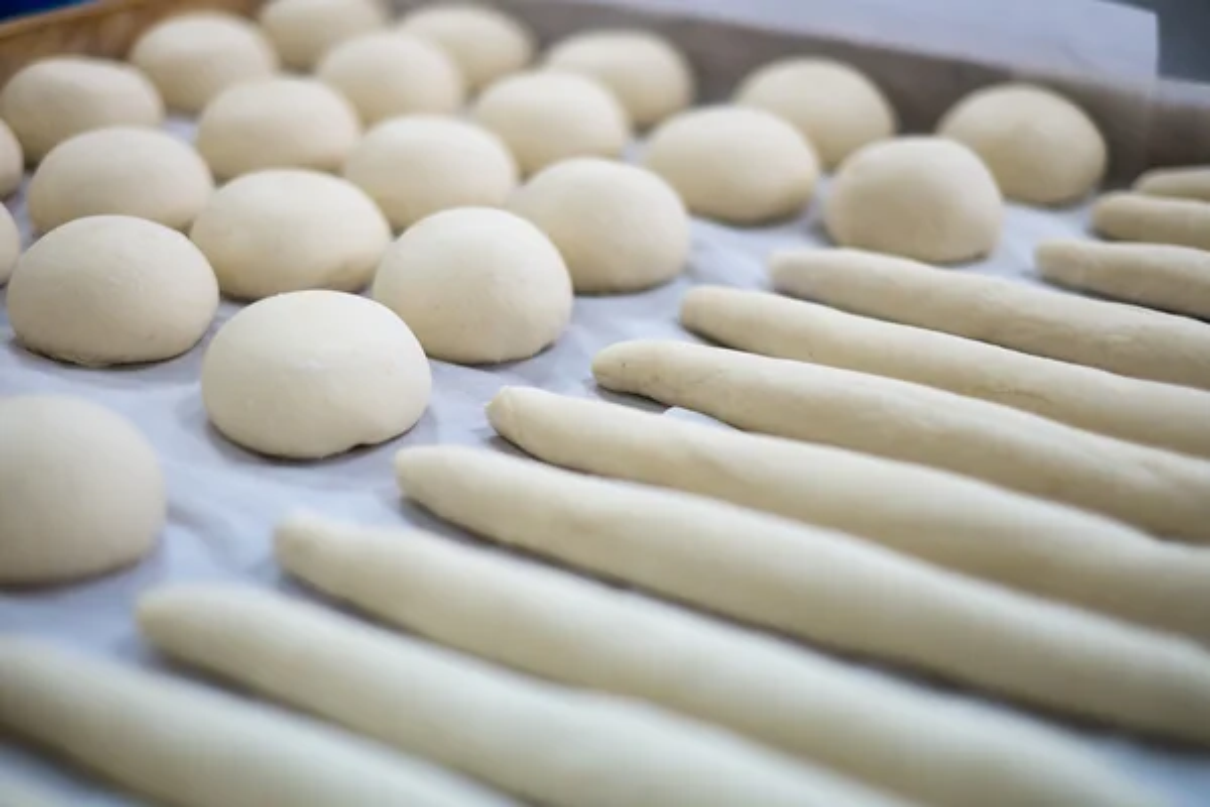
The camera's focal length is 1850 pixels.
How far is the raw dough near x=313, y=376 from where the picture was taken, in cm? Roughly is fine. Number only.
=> 61
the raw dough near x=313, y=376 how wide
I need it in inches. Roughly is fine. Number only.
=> 3
